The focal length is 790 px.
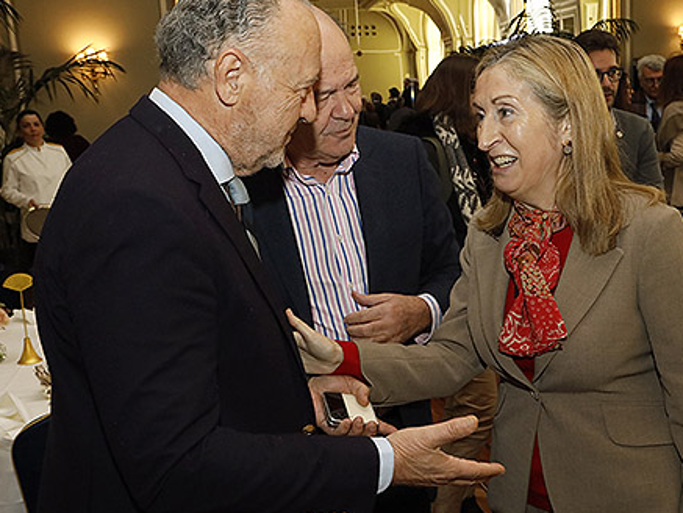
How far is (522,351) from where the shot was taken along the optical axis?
159 cm

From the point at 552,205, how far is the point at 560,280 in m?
0.17

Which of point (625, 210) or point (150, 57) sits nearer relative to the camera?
point (625, 210)

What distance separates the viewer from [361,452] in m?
1.21

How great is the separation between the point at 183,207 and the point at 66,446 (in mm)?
432

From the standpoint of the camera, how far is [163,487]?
1.07m

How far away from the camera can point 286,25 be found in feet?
3.86

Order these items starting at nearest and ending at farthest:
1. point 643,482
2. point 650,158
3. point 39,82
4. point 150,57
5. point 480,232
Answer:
1. point 643,482
2. point 480,232
3. point 650,158
4. point 39,82
5. point 150,57

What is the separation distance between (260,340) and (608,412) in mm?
766

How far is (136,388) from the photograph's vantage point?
102 centimetres

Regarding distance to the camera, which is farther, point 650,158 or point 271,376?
point 650,158

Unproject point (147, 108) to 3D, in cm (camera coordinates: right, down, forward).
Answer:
(-29, -22, 120)

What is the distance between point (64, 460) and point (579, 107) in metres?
1.12

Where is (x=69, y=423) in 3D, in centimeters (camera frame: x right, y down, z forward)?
(-41, 25, 120)

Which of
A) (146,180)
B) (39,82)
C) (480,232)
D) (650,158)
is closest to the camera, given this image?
(146,180)

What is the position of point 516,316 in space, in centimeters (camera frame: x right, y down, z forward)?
(36, 12, 163)

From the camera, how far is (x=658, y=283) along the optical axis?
147cm

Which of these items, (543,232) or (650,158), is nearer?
(543,232)

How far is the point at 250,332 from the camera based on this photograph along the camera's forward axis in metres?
1.17

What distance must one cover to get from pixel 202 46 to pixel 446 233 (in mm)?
1183

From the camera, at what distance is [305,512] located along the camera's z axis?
117 cm

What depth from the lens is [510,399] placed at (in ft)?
5.58

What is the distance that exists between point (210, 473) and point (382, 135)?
49.8 inches
